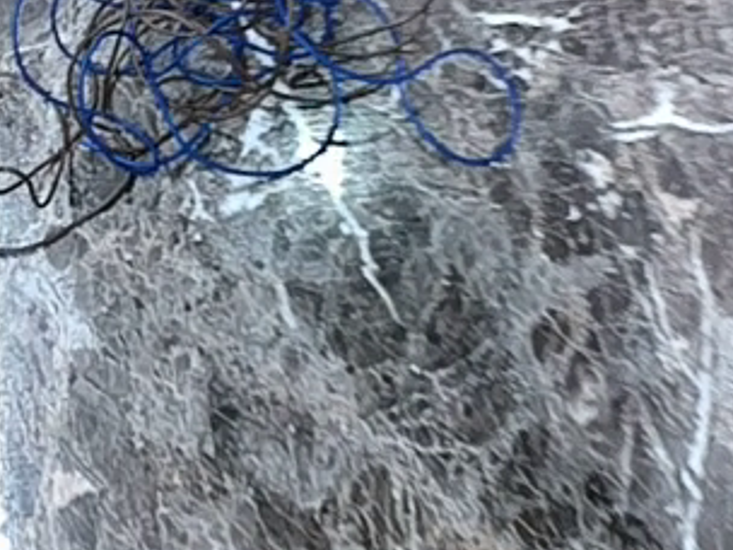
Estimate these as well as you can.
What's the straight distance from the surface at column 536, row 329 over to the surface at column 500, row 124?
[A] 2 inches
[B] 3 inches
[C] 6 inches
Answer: [B] 3 inches
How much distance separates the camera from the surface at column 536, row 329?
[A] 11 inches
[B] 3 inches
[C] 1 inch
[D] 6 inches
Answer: [A] 11 inches
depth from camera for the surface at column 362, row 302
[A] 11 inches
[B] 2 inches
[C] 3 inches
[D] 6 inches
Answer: [A] 11 inches
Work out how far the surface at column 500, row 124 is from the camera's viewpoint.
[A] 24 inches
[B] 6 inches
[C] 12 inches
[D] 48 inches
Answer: [C] 12 inches
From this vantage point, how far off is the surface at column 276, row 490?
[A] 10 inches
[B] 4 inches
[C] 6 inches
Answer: [A] 10 inches
